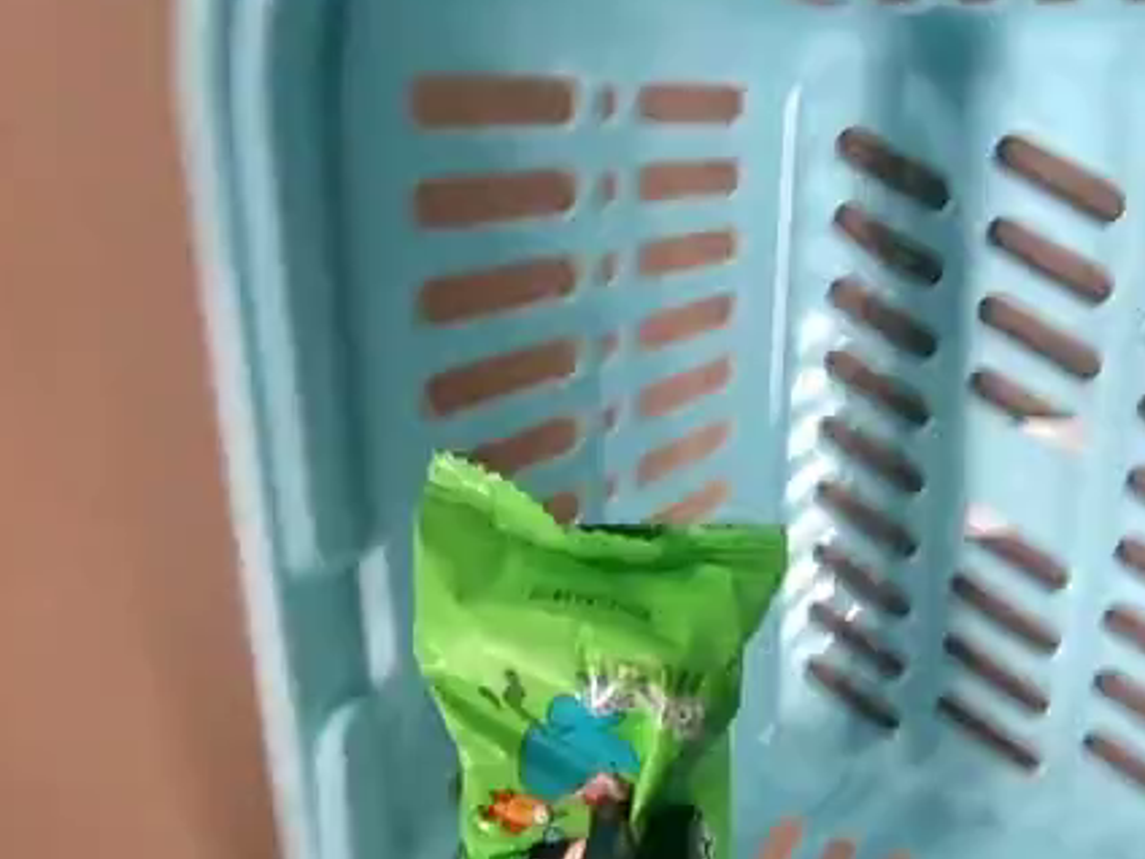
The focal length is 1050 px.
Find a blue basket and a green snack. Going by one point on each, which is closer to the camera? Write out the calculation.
Blue basket: pixel (1038, 217), depth ~ 28.7 cm
Green snack: pixel (576, 644), depth ~ 14.5 cm
Depths: 14.5 < 28.7
Closer: green snack
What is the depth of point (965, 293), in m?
0.303
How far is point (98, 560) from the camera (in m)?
0.558
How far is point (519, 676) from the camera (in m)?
0.148
